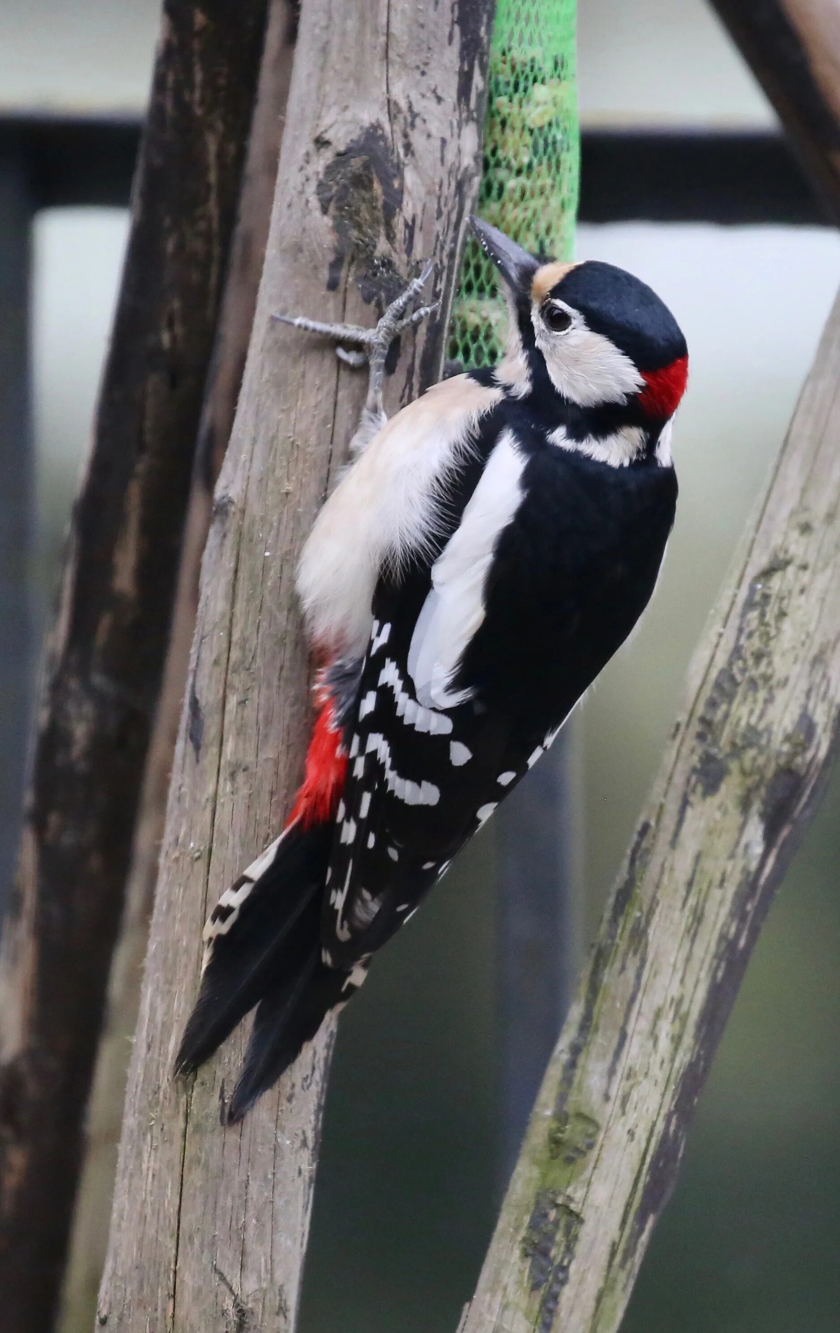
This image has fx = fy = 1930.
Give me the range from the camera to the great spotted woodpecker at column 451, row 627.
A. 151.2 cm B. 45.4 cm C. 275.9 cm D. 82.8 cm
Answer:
B. 45.4 cm
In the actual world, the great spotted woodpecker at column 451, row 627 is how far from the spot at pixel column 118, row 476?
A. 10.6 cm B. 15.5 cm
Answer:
B. 15.5 cm
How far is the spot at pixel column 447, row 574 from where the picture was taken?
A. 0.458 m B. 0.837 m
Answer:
A. 0.458 m
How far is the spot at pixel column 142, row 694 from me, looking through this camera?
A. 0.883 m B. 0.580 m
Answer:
B. 0.580 m
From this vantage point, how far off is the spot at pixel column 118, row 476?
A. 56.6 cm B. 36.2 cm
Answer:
A. 56.6 cm
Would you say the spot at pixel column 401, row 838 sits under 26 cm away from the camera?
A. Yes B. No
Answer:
B. No
